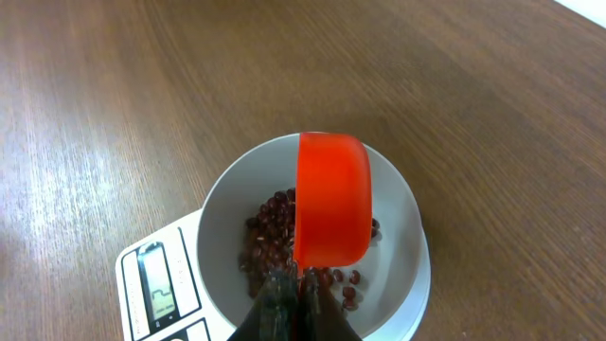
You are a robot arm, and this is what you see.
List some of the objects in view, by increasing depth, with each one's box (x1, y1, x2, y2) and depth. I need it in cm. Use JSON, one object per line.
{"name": "red bean", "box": [342, 298, 356, 311], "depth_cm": 18.0}
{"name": "white bowl", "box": [198, 134, 427, 338], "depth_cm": 18.1}
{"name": "red bean", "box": [342, 286, 356, 299], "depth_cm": 18.4}
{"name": "white digital kitchen scale", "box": [116, 210, 431, 341], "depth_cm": 22.3}

